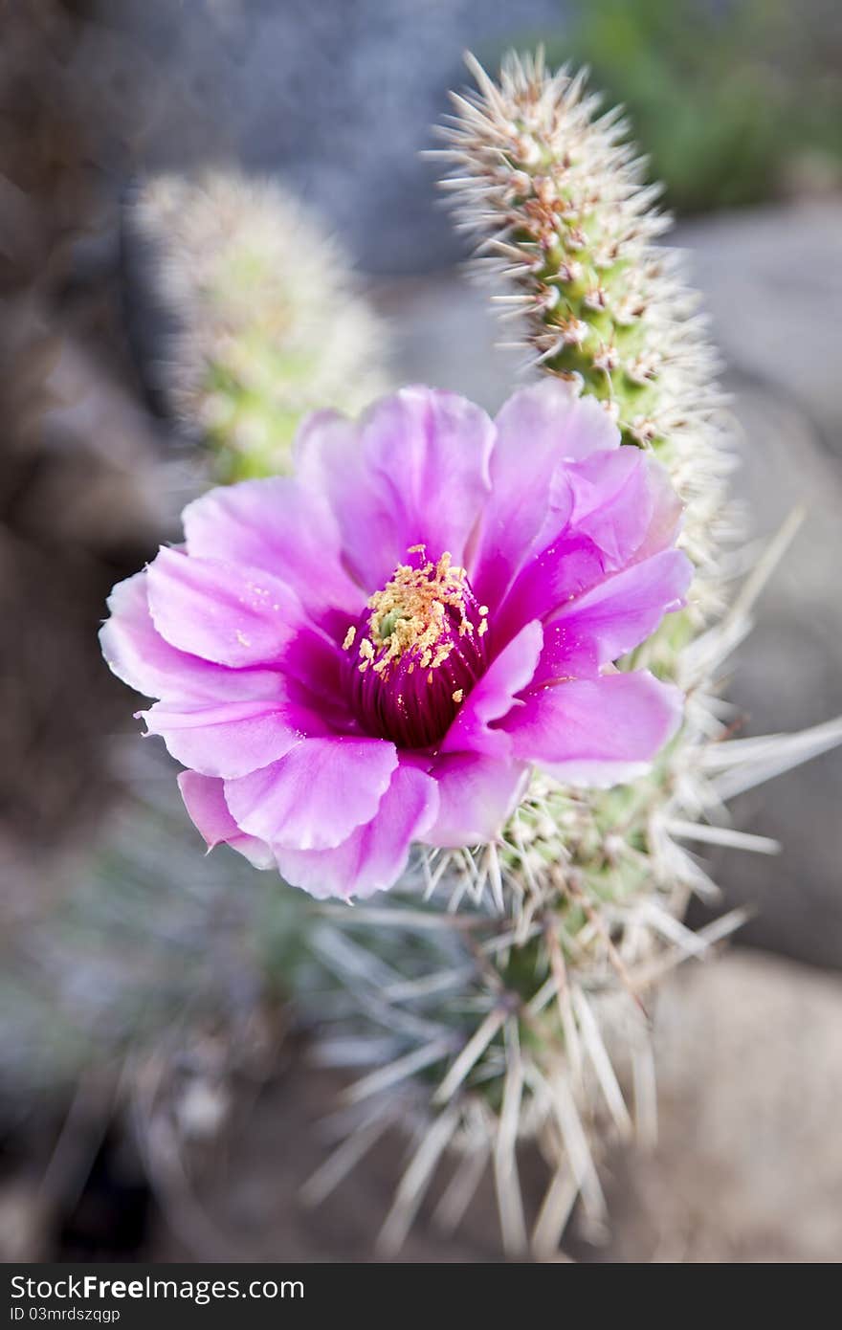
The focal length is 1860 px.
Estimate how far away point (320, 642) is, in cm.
18.4
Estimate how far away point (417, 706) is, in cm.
17.5
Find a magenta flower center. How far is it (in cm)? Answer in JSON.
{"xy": [415, 652], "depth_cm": 17.3}
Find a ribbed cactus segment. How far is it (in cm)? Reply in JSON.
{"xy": [595, 275], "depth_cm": 18.4}
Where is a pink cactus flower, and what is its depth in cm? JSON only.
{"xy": [409, 631], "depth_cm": 17.3}
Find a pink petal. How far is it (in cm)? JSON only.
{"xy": [402, 477], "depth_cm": 18.3}
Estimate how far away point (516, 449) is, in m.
0.18
